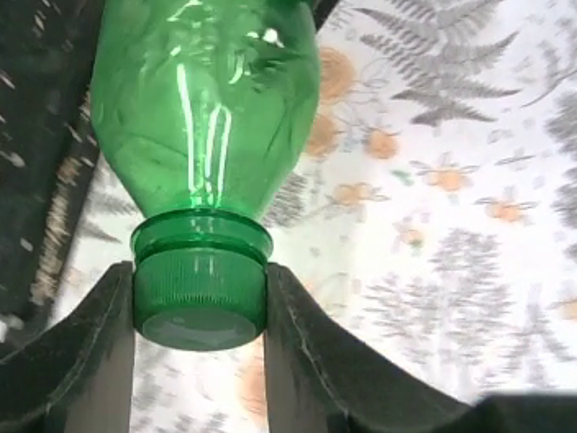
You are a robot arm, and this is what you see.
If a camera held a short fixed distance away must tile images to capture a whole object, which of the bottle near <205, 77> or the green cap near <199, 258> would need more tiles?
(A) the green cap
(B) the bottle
B
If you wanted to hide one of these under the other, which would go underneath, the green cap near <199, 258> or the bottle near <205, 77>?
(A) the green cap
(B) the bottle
A
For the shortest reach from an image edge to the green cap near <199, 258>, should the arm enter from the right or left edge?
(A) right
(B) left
B
